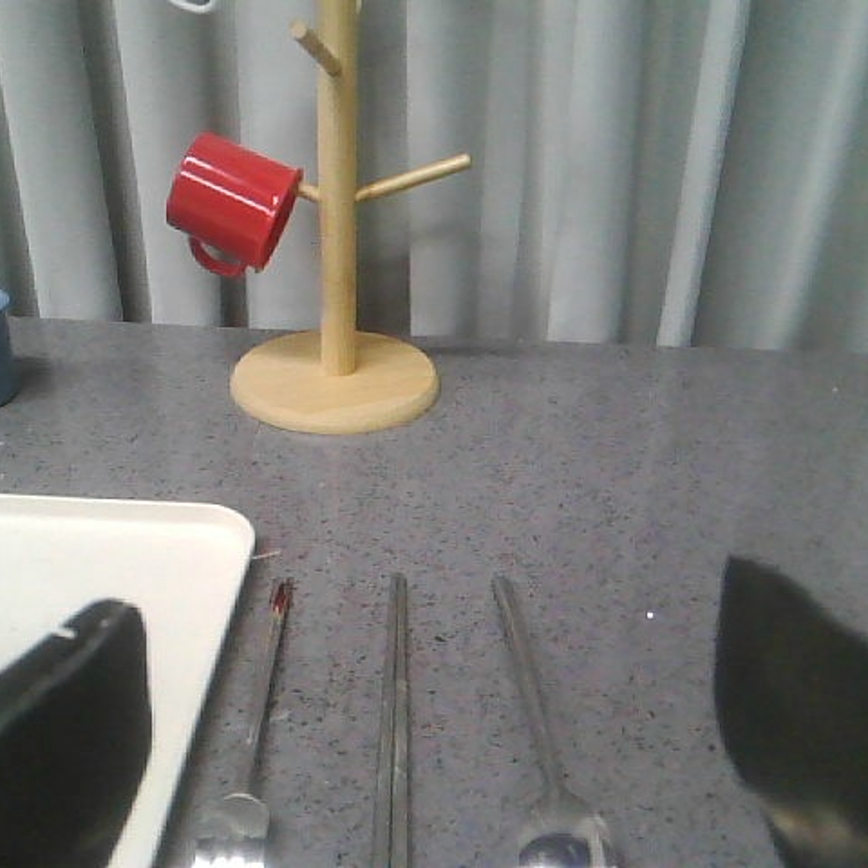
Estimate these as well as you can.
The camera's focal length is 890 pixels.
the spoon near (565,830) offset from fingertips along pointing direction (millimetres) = 161
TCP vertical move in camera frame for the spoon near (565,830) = down
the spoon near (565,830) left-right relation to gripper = right
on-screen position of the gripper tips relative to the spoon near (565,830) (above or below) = above
